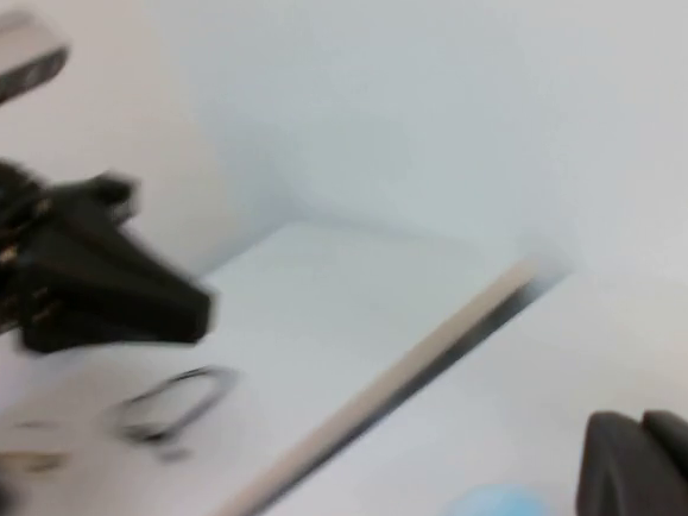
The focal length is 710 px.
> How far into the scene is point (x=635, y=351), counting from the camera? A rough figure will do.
56 cm
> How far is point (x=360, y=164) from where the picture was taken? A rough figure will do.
81 cm
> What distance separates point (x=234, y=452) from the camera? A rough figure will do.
63 cm
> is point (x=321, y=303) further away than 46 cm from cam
yes
